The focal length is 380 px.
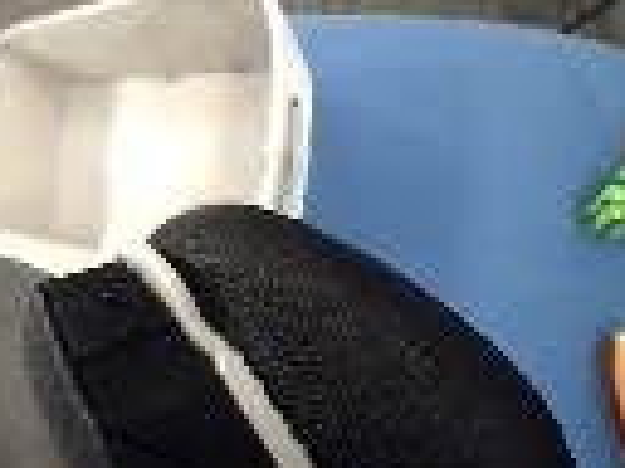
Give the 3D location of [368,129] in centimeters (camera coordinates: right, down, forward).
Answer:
(5.8, -9.8, 37.9)

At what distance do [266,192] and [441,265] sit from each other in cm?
21.0

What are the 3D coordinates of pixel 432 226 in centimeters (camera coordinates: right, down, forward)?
(11.0, -0.4, 36.9)

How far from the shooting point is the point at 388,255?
1.219ft

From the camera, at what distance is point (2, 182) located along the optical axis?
31.7 cm

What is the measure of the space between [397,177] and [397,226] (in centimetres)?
4.4

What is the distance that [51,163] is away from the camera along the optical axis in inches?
14.95

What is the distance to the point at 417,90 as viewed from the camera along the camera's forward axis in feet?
1.232

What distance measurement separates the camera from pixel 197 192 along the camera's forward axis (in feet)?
1.216

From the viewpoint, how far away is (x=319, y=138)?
15.06 inches

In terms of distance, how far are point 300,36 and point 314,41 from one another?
0.017m

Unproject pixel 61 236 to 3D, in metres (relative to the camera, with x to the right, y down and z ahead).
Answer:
(-0.294, 0.012, 0.389)

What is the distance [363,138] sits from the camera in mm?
379

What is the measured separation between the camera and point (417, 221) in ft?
1.215

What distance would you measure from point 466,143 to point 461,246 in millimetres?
91

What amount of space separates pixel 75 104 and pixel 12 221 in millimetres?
173

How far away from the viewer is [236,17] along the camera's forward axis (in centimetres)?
25.6
